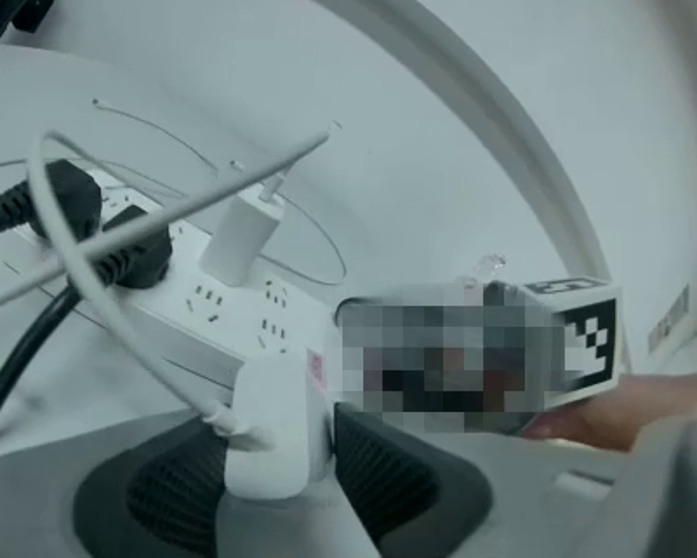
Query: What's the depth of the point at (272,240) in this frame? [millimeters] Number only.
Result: 318
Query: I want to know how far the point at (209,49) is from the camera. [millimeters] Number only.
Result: 752
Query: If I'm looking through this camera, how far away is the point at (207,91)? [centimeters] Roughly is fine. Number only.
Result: 83
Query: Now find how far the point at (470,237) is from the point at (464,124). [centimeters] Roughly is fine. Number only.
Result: 48
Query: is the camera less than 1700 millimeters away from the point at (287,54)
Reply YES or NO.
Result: YES
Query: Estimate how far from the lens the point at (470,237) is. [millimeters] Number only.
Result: 1193
